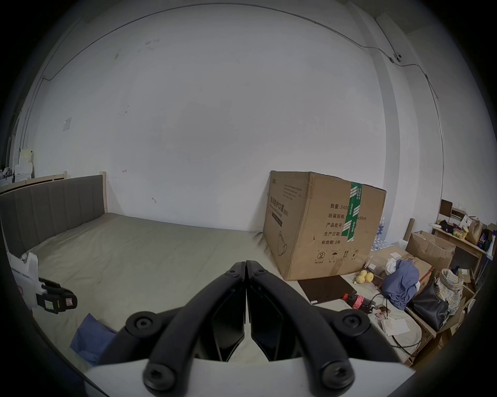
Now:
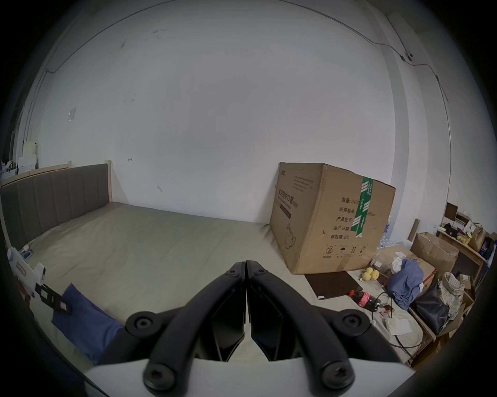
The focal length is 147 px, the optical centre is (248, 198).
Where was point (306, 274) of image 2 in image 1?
[299, 280]
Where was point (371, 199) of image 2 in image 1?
[361, 203]
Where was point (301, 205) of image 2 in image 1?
[291, 213]
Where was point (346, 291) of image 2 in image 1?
[340, 294]
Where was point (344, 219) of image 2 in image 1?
[334, 225]
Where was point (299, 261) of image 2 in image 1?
[291, 268]
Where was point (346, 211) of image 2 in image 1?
[335, 216]
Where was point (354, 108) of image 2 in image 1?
[343, 113]
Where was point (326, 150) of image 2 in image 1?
[317, 157]
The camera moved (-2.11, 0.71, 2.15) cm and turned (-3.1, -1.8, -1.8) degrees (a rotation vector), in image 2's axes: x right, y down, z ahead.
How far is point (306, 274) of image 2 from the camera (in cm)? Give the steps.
Match in image 1: (299, 280)
Lens distortion: too large to triangulate
Depth ~ 60.0 cm
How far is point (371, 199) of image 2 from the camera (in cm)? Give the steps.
Match in image 1: (361, 203)
Lens distortion: too large to triangulate
Depth ~ 53.1 cm
